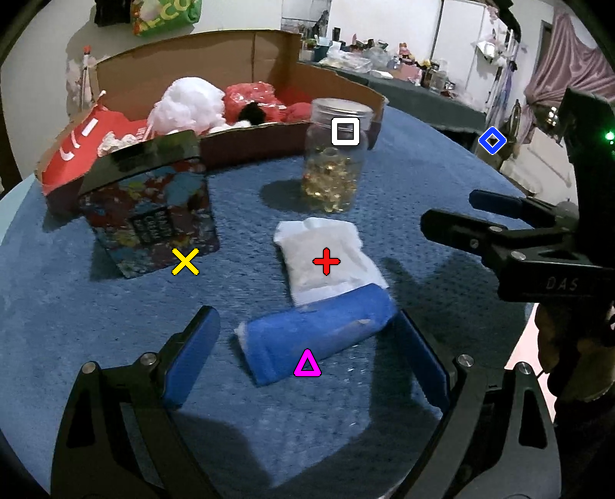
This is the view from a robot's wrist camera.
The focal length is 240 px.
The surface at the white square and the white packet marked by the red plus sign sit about 7.8 centimeters from each other.
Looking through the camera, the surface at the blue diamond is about 151.5 centimeters away.
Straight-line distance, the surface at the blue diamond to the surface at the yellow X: 247.7 centimeters.
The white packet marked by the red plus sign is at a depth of 13.1 centimeters.
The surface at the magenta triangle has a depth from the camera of 9.2 centimeters.
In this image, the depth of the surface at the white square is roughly 12.9 centimeters.
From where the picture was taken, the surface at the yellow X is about 12.8 centimeters away.
